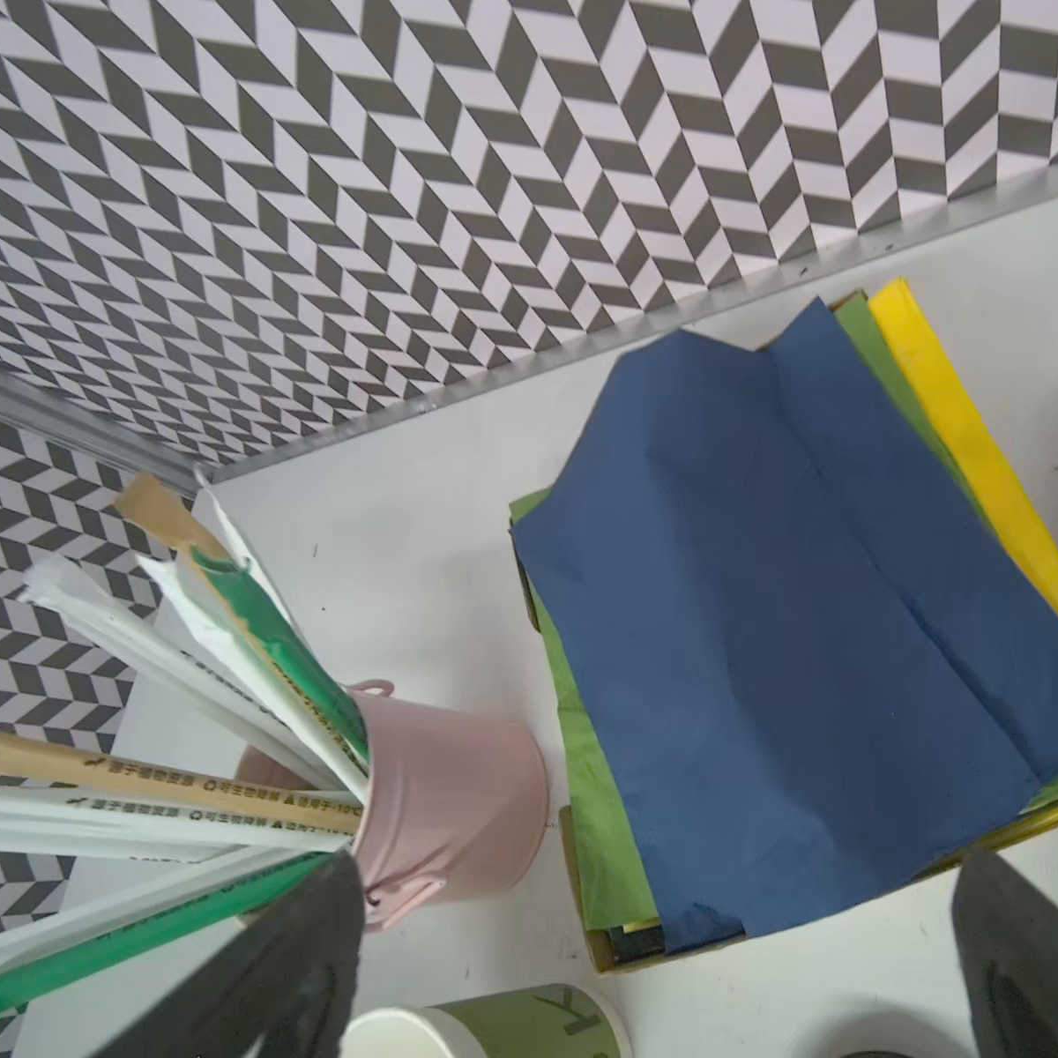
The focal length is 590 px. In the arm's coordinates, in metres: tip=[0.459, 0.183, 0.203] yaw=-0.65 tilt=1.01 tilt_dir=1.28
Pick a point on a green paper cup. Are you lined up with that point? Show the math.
Green paper cup: pixel (554, 1019)
Going straight down, the gripper lands at: (784, 876)
Gap right in the image ≈ -0.109 m
Gap up in the image ≈ -0.050 m
Image right, in the arm's axes = (cos(yaw), sin(yaw)) = (cos(-0.65), sin(-0.65)) = (0.796, -0.605)
Image up, in the arm's axes = (-sin(yaw), cos(yaw)) = (0.605, 0.796)
Move = gap right * image right + gap up * image up = -0.109 * (0.796, -0.605) + (-0.050) * (0.605, 0.796) = (-0.117, 0.026) m
Goal = tip + move = (0.459, 0.183) + (-0.117, 0.026) = (0.342, 0.209) m
Length of the move = sqrt((-0.117)^2 + 0.026^2) = 0.120 m
Lined up (within 0.02 m)? 0.120 >= 0.02, so no
